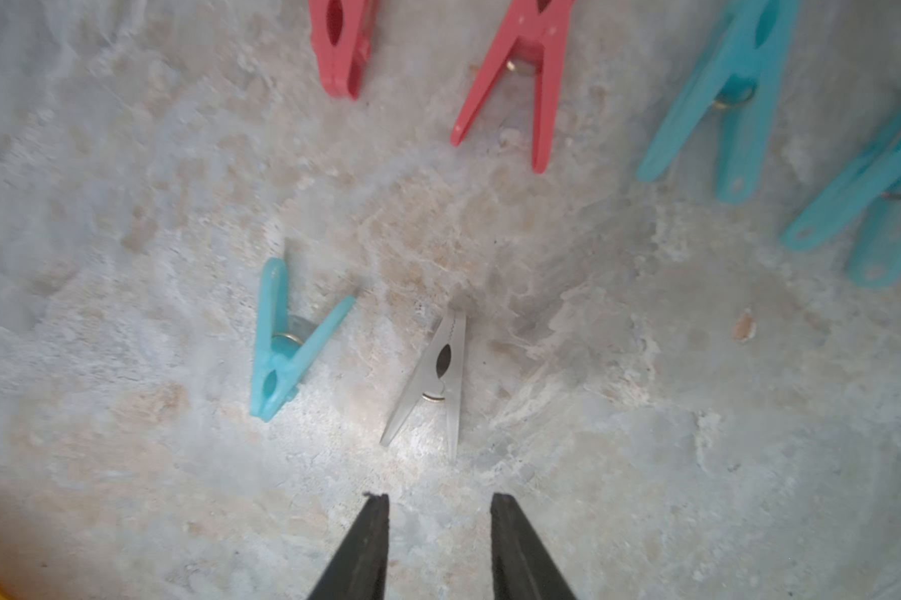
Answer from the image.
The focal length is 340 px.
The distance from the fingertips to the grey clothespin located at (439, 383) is 4.4 cm.
